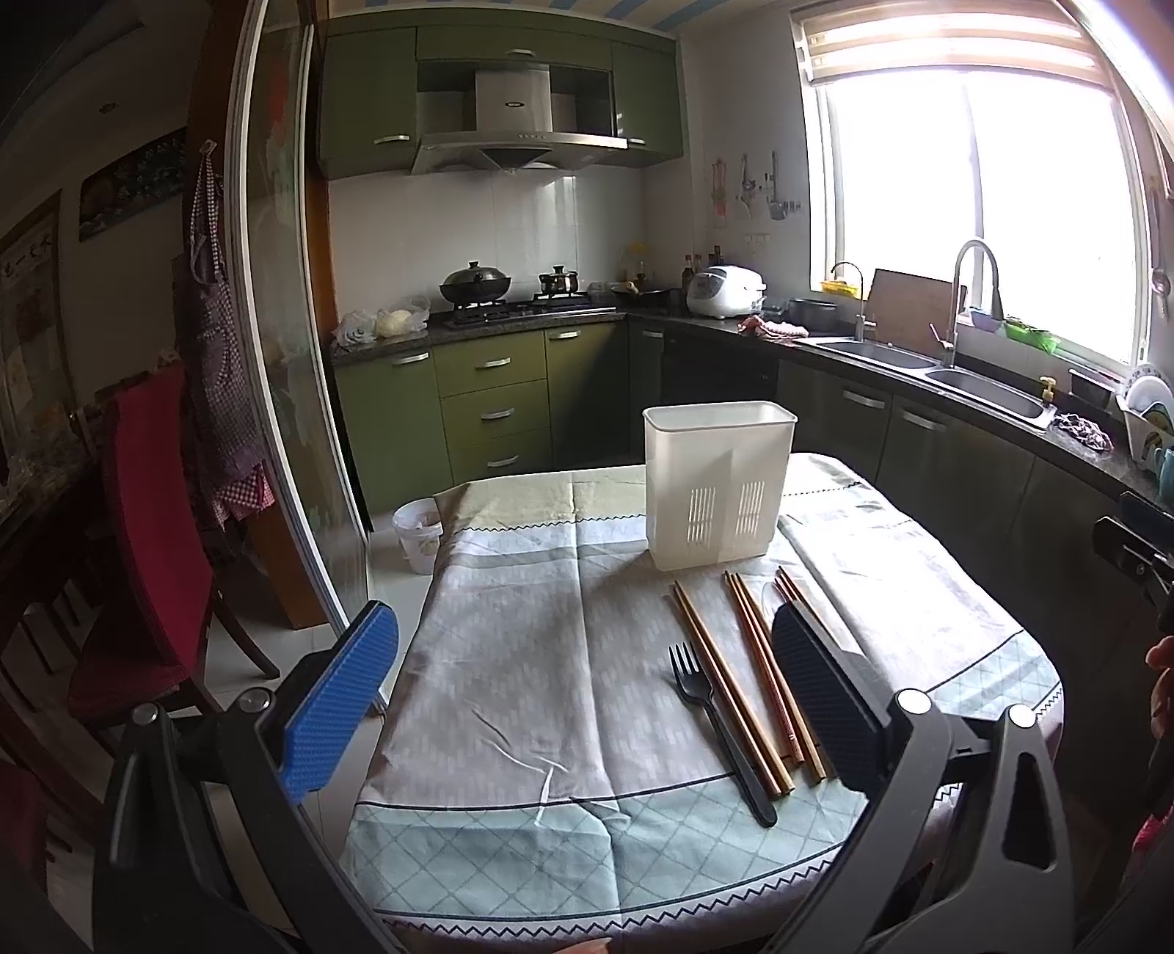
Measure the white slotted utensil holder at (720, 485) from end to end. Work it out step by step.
Actual size ≈ 16.9 cm
Opposite edges: (719, 402), (723, 563)
Size in the image = √((723 - 719)² + (563 - 402)²) = 161 px
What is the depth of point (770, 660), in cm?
33.4
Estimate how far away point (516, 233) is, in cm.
208.5
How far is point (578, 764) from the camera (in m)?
0.271
